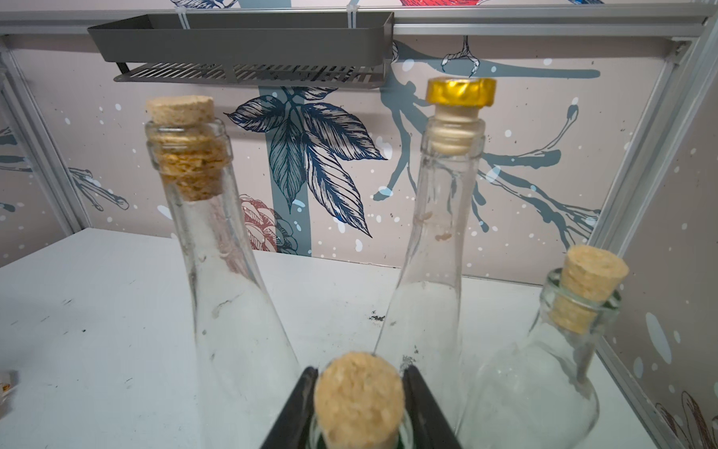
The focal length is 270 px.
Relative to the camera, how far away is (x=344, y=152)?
0.54 metres

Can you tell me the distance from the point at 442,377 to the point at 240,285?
0.14m

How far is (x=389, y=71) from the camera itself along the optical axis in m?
0.46

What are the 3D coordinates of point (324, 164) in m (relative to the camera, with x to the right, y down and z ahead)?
(-0.072, -0.114, 0.554)

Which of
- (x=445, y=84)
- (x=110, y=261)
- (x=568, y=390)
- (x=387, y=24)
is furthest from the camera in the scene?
(x=110, y=261)

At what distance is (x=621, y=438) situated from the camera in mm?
305

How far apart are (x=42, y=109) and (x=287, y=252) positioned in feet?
2.02

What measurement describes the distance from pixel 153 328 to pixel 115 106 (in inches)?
18.16

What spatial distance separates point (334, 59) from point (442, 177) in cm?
26.3

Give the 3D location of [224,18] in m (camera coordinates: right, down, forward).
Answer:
(-0.212, -0.302, 0.427)

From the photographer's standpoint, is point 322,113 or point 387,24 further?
point 322,113

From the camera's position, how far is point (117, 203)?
683mm

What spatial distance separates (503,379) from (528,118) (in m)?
0.43

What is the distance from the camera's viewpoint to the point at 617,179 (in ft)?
1.48

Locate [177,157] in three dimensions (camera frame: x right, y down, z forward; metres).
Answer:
(-0.067, -0.023, 0.100)

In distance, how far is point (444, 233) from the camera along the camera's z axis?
0.14 metres

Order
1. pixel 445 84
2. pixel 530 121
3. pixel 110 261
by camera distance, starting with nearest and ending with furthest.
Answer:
1. pixel 445 84
2. pixel 530 121
3. pixel 110 261

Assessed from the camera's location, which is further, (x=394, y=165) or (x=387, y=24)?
(x=394, y=165)

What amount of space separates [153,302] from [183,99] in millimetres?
509

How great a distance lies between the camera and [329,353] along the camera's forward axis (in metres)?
0.39

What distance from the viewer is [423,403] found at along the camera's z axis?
7.4cm

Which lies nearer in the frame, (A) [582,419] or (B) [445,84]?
(B) [445,84]

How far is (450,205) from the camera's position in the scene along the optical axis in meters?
0.14
